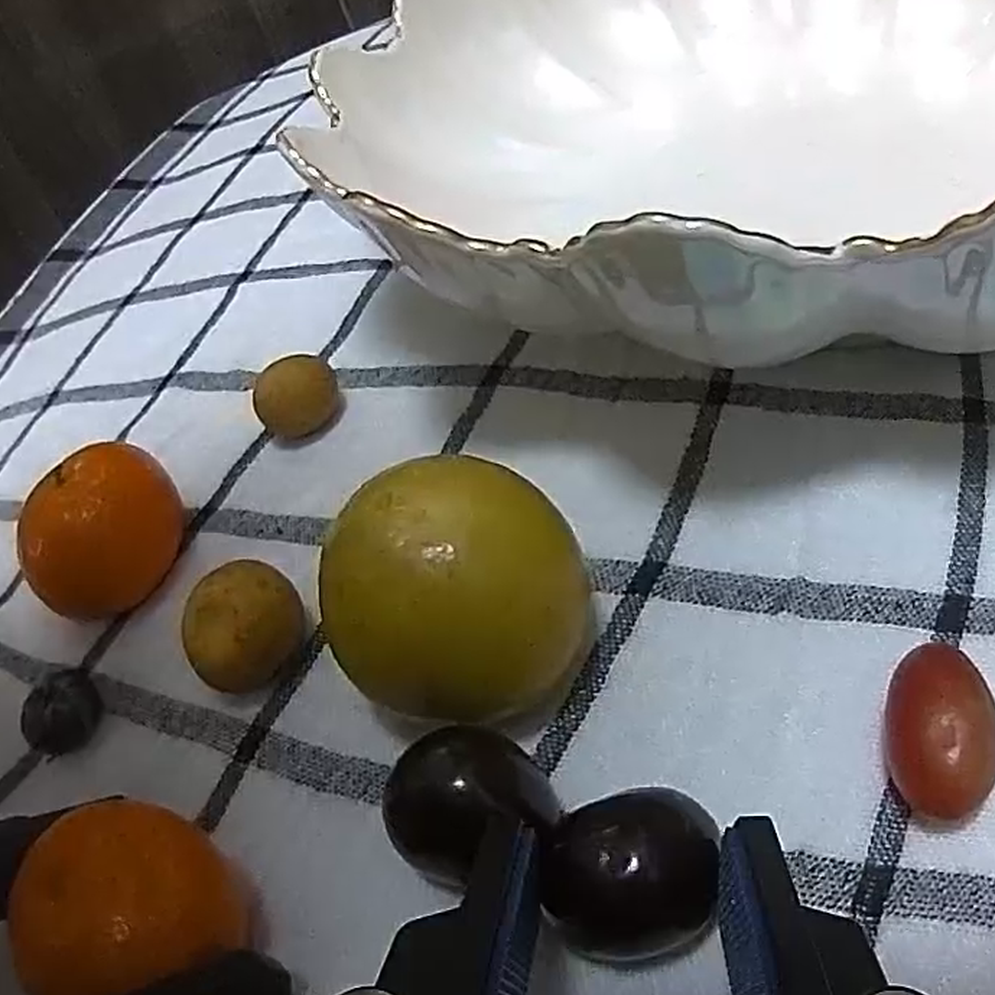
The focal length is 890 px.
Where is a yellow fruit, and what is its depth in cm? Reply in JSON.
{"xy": [451, 569], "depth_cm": 13.7}
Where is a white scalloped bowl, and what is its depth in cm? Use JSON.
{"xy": [724, 133], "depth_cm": 26.5}
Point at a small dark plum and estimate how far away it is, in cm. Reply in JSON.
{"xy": [458, 779], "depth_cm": 13.3}
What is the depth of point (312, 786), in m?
0.16
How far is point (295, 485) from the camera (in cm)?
21.5
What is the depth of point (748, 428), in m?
0.20
